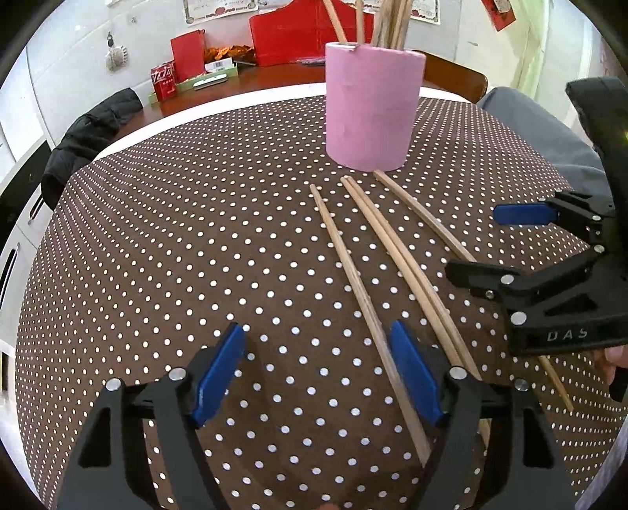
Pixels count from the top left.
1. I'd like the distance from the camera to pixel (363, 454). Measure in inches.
3.4 inches
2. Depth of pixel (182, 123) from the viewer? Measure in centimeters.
30.0 centimeters
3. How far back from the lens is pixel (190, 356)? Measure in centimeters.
11.4 centimeters
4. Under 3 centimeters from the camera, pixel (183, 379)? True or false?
False
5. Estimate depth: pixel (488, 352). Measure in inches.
4.3 inches
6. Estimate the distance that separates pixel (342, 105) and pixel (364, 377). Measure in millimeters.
186 millimeters
